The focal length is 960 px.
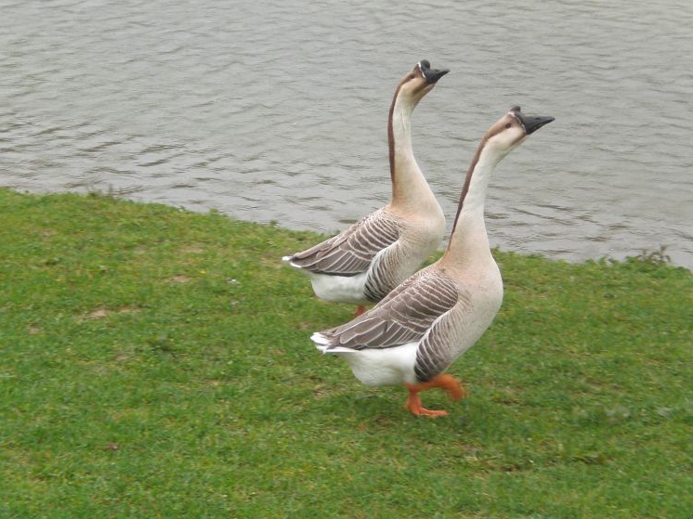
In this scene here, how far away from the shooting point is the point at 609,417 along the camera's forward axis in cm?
593

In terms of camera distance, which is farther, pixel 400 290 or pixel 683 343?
pixel 683 343

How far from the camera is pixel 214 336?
6826 mm

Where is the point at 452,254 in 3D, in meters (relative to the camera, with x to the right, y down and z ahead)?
(0.64, -0.03, 5.82)

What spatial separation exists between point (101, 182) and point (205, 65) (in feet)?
15.3

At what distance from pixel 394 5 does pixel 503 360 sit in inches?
484

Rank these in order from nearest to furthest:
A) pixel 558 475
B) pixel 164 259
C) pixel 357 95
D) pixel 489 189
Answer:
pixel 558 475, pixel 164 259, pixel 489 189, pixel 357 95

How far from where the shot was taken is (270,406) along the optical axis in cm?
592

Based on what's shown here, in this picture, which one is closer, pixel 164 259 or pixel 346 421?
pixel 346 421

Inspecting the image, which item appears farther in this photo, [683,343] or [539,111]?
[539,111]

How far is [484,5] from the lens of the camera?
17.7 meters

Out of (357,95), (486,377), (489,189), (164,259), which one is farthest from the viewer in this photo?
(357,95)

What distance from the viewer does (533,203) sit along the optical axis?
1139cm

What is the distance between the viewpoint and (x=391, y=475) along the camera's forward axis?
5.19m

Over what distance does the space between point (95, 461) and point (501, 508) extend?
7.11 feet

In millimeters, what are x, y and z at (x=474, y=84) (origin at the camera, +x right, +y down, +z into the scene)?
(1943, -2657, 14604)

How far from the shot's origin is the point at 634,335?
23.9 feet

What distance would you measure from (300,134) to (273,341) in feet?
22.4

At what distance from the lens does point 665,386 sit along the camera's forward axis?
6.42 metres

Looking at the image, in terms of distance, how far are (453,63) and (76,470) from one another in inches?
446

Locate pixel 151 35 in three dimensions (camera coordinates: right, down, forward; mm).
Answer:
(-3359, -3864, 16528)

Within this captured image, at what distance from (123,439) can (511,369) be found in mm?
2710

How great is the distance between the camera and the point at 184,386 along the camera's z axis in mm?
6112
